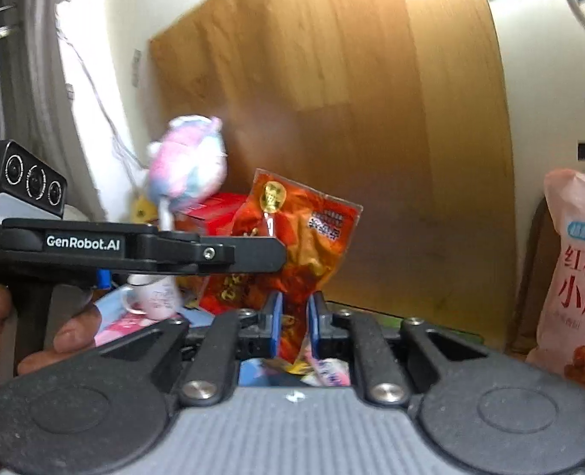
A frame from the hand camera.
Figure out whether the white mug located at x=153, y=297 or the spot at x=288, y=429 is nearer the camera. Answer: spot at x=288, y=429
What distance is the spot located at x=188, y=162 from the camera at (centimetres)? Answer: 46.5
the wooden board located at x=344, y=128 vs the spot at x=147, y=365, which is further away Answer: wooden board located at x=344, y=128
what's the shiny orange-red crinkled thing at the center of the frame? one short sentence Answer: It looks like a foil snack bag or similar packet.
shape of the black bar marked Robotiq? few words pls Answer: long, straight cylinder
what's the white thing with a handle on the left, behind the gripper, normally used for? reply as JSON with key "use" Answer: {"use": "holding drinks"}
